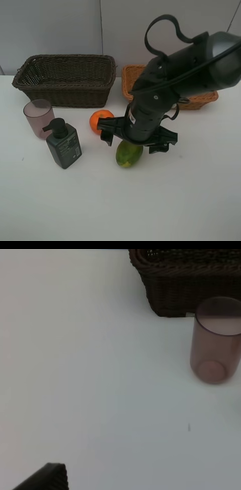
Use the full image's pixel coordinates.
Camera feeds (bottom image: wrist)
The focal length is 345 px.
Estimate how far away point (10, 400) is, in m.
0.424
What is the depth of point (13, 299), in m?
0.530
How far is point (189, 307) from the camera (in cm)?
50.8
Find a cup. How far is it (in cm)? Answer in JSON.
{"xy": [220, 341], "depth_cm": 38.6}
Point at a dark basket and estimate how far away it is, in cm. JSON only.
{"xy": [236, 278], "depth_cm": 45.4}
